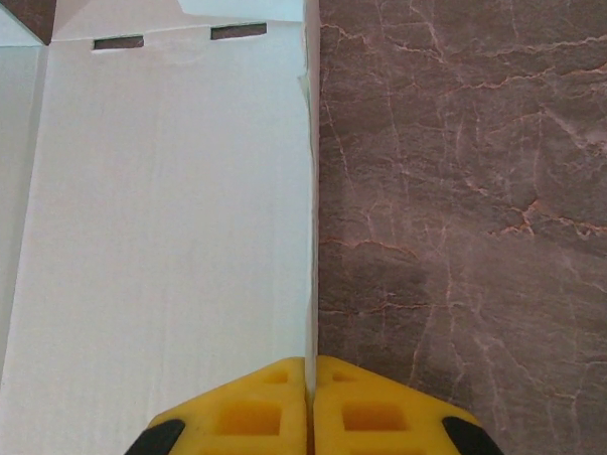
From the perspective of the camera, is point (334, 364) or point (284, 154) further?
point (284, 154)

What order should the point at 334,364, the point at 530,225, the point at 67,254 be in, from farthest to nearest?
1. the point at 67,254
2. the point at 530,225
3. the point at 334,364

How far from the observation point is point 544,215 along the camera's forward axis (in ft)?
0.352

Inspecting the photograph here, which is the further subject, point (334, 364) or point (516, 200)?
point (516, 200)

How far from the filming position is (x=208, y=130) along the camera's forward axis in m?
0.128

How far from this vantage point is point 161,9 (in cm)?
14.1

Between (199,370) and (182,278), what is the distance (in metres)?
0.028

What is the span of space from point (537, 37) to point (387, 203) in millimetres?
68

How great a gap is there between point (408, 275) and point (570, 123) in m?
0.064

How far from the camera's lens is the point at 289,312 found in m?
0.113

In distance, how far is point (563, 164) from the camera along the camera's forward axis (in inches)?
4.28

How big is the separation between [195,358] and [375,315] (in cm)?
5.4

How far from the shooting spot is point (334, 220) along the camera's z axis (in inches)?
4.61

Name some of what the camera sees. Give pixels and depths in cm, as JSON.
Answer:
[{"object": "sheet", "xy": [166, 210], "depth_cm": 12.5}]

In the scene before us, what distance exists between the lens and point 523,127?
0.369ft

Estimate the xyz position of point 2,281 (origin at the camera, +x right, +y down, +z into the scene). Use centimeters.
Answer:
(-10.0, 1.8, 13.2)

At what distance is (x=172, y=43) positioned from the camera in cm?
13.7

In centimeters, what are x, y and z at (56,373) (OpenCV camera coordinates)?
(-7.6, 4.5, 12.2)
